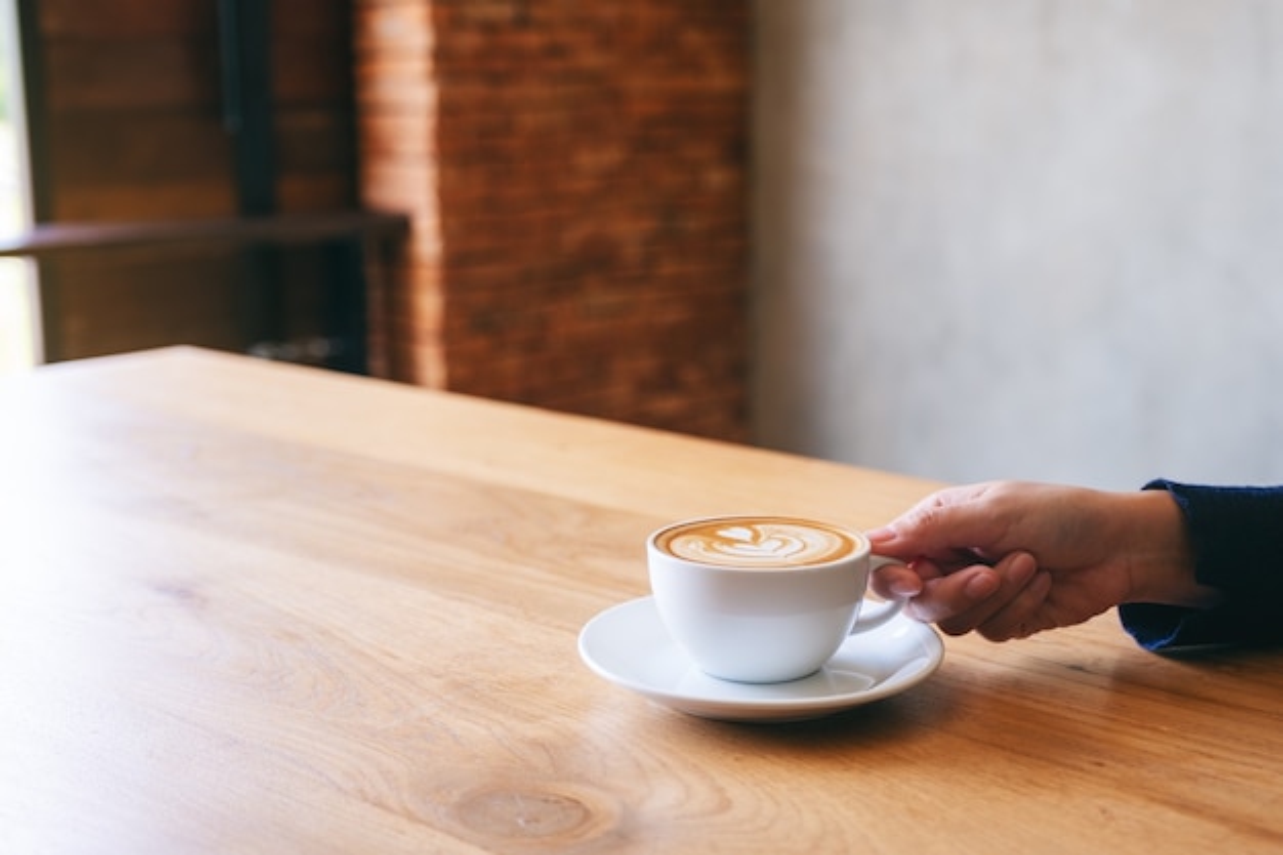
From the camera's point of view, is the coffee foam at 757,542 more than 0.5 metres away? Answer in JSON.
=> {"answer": true}
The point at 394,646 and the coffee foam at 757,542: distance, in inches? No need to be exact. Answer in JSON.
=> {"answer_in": 8}
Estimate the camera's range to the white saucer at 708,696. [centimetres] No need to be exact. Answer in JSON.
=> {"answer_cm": 102}
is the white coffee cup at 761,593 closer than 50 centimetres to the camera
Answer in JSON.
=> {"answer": false}
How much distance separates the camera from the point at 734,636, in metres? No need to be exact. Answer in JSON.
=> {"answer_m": 1.03}
